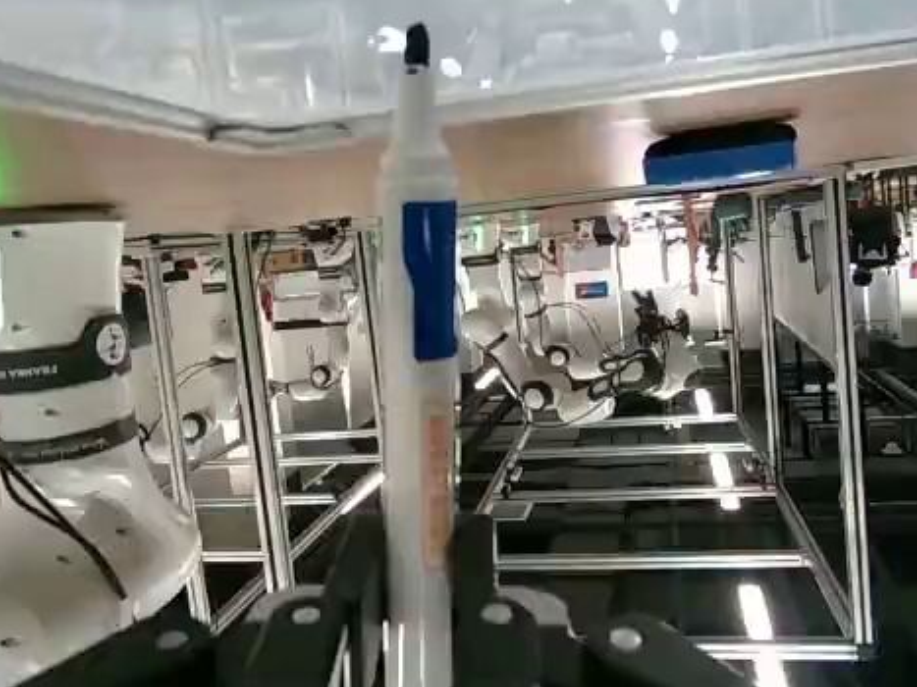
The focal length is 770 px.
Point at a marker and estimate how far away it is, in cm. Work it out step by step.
Location: (417, 411)
Edge pixels: (383, 380), (456, 380)
Span in pixels = 456 - 383 = 73 px
Actual span ≈ 1.2 cm
Distance from the camera = focal length · actual span / span in pixels = 770 · 1.2 / 73 = 12.7 cm
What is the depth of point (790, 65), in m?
0.254
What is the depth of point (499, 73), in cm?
23.3
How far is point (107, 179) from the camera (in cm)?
47.3
